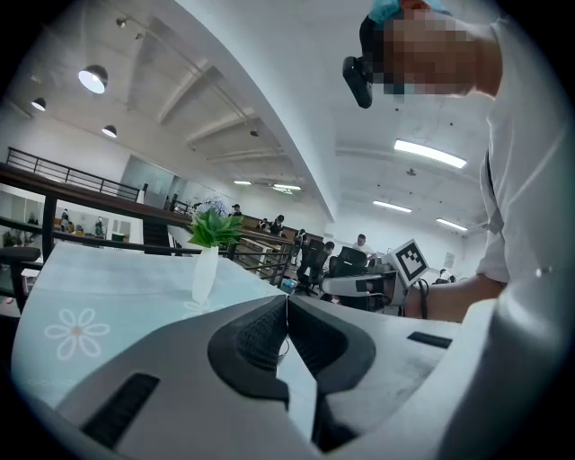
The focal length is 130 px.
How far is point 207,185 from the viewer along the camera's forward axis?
565.7 centimetres

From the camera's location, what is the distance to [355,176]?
3.78 meters

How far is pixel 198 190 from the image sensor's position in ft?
17.84

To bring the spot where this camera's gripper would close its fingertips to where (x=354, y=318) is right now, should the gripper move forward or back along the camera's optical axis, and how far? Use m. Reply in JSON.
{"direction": "back", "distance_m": 0.046}

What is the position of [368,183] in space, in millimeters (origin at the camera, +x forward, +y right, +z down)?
(3859, 2623, -1502)

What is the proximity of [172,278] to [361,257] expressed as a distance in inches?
61.25

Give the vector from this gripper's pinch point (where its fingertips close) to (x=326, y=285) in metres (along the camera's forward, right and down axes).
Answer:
(0.121, 0.064, 0.046)

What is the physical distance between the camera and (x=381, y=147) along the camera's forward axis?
245.0cm

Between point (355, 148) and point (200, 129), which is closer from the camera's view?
point (355, 148)

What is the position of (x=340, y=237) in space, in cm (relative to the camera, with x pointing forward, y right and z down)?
(511.9, 211.5, 28.6)

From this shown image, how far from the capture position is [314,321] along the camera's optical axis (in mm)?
74

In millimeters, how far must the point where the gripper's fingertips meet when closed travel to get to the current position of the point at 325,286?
145

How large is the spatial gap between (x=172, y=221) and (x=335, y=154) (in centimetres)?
356.2

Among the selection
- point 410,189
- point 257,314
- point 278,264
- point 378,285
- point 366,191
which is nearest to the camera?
point 257,314

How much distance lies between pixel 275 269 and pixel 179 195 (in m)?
5.79

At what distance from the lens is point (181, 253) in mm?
802

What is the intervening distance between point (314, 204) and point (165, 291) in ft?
18.06

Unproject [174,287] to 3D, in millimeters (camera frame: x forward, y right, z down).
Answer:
(411, -430, 221)

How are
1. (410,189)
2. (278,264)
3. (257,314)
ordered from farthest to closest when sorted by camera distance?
(410,189) → (278,264) → (257,314)

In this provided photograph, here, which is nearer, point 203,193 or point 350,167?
point 350,167

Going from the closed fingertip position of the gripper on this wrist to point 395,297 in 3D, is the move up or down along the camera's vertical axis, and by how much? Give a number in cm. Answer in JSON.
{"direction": "down", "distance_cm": 6.0}

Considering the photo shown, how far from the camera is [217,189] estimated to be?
587.4 cm

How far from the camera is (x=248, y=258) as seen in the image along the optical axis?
3.11 m

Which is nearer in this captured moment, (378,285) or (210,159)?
(378,285)

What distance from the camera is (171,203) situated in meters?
4.83

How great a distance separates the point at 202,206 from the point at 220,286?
0.39 meters

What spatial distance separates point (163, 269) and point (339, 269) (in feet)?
5.16
